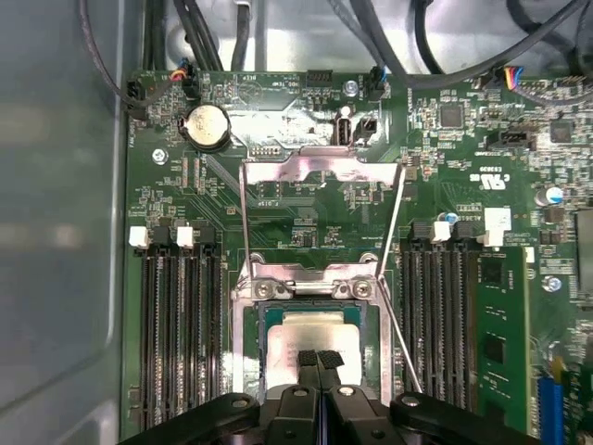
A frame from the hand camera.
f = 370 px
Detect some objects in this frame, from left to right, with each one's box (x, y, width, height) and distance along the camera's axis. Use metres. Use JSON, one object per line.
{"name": "black cable", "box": [79, 0, 93, 108], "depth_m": 0.142}
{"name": "green motherboard", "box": [121, 70, 472, 369], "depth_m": 0.181}
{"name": "black cable", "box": [142, 0, 13, 70], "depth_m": 0.197}
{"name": "silver screw", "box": [152, 148, 17, 17], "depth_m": 0.179}
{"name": "black cable", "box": [152, 0, 14, 70], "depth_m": 0.200}
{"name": "black cable", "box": [173, 0, 39, 70], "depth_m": 0.193}
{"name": "cylindrical capacitor", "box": [179, 104, 52, 49], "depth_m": 0.176}
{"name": "black cable", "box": [185, 0, 39, 71], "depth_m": 0.194}
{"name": "black cable", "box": [231, 5, 19, 66], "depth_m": 0.198}
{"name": "metal CPU socket bracket", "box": [233, 146, 189, 256], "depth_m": 0.173}
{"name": "silver screw", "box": [343, 80, 17, 17], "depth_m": 0.184}
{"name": "black cable", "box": [350, 0, 238, 89], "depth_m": 0.175}
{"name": "silver screw", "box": [353, 280, 19, 19], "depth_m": 0.174}
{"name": "silver screw", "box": [401, 396, 19, 11], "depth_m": 0.105}
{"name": "black cable", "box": [413, 0, 31, 74], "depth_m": 0.195}
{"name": "black cable", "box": [506, 0, 76, 75], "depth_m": 0.187}
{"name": "cylindrical capacitor", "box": [535, 186, 28, 21], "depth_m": 0.179}
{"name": "blue connector", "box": [537, 377, 26, 68], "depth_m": 0.172}

